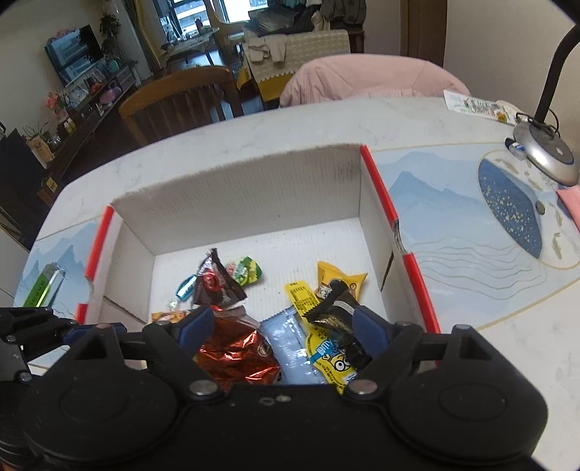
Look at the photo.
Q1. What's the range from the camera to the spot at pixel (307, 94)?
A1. 0.63 metres

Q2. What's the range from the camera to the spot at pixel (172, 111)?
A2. 0.84 metres

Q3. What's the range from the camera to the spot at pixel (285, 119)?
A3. 0.47 metres

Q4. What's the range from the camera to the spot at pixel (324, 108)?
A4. 0.47 metres

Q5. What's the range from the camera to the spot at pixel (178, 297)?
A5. 0.29 metres

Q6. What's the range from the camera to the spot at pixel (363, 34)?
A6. 1.38 metres

